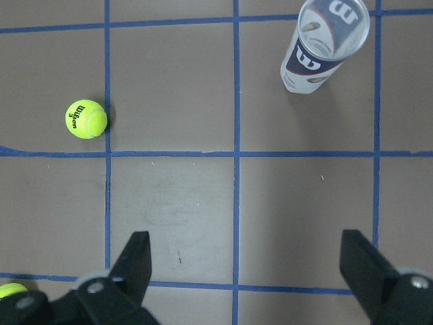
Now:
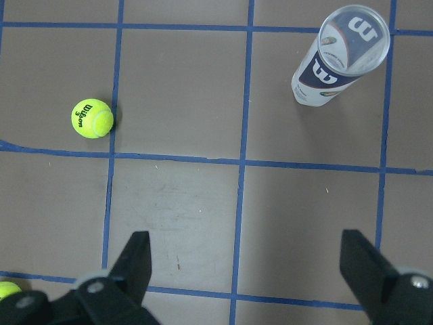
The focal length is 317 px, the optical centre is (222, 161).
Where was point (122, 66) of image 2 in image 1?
[112, 66]
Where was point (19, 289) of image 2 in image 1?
[25, 289]
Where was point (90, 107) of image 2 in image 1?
[83, 108]
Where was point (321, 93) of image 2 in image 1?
[308, 80]
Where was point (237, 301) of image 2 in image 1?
[239, 292]
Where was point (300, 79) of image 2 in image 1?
[287, 67]
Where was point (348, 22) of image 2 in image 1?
[328, 6]
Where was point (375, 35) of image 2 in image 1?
[355, 17]
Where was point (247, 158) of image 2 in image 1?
[241, 149]
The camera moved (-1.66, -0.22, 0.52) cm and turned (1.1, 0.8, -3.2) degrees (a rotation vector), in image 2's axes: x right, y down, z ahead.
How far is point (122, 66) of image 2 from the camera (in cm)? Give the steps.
Same point in image 1: (112, 66)
Lens distortion: small
Corrected for the turn = (112, 66) rotated by (-1.1, -0.8, 3.2) degrees = (113, 66)
Disparity in x = 113 - 122 = -9 px, too small to triangulate
Estimated depth ≈ 58.0 cm
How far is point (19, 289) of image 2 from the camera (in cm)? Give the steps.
Same point in image 1: (25, 289)
Lens distortion: small
Corrected for the turn = (25, 289) rotated by (-1.1, -0.8, 3.2) degrees = (10, 286)
Disparity in x = 10 - 19 = -9 px, too small to triangulate
Estimated depth ≈ 57.7 cm
